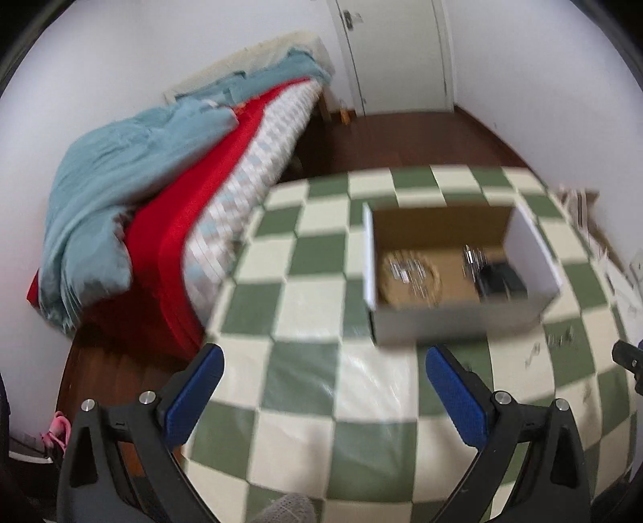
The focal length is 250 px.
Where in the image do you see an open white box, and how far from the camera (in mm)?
(454, 322), 186 mm

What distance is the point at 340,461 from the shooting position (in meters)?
0.17

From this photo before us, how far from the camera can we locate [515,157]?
3.316 feet

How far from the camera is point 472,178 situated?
1.163ft

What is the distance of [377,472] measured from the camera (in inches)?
6.09

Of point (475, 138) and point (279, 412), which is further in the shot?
point (475, 138)

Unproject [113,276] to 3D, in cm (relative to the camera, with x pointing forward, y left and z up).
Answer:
(32.1, 37.3, -0.7)

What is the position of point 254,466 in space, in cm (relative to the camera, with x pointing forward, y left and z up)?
(17.5, 6.6, -18.5)

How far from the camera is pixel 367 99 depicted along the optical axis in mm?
1782

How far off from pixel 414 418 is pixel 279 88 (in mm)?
1682

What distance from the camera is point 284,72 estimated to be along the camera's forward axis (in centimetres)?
136.0

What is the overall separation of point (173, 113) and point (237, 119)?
0.885 ft

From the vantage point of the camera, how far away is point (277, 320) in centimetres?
27.5

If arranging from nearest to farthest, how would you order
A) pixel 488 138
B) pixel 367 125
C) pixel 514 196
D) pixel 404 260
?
1. pixel 404 260
2. pixel 514 196
3. pixel 488 138
4. pixel 367 125

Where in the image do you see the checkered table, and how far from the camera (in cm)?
(306,306), 27.8 cm

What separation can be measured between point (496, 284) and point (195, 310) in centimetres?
43.4

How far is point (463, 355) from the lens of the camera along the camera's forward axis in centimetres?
20.0

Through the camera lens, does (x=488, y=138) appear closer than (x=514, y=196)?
No

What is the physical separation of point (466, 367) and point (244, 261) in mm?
315
